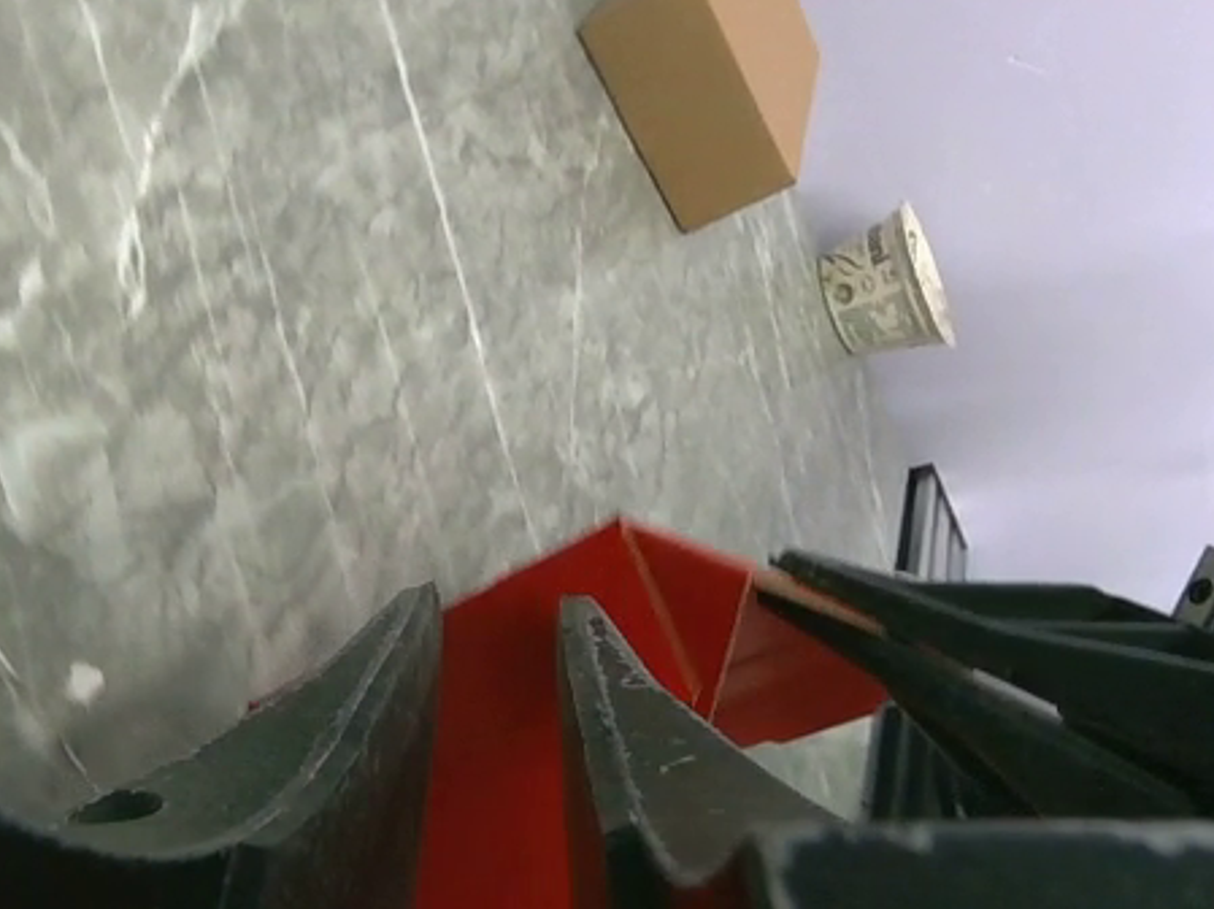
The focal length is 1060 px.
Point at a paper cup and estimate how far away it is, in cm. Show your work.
Location: (880, 280)
Opposite edges: (864, 234), (901, 347)
Size in the image = √((901 − 864)² + (347 − 234)²) = 119 px
Actual size ≈ 7.0 cm
Depth = focal length × actual size ÷ size in the image = 1060 × 7.0 ÷ 119 = 62.4 cm
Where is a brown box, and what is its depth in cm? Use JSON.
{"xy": [698, 44], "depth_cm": 39.5}
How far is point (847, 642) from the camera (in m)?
0.197
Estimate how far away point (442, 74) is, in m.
0.308
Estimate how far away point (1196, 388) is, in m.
0.673
